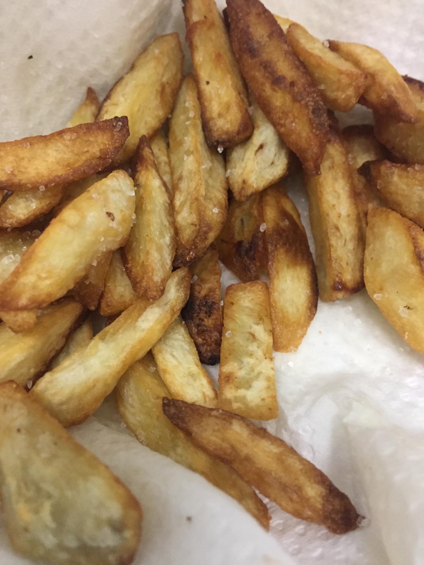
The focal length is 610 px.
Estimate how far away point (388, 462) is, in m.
0.168
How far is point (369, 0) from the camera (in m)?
0.220
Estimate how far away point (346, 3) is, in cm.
22.1
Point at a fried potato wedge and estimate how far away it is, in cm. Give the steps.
Position in the image: (266, 464)
Edge pixels: (164, 398), (356, 525)
Apparent span = √((356 − 164)² + (525 − 398)²) = 230 px
Actual span ≈ 6.2 cm
Distance = focal length × actual span ÷ apparent span = 610 × 6.2 ÷ 230 = 16.4 cm
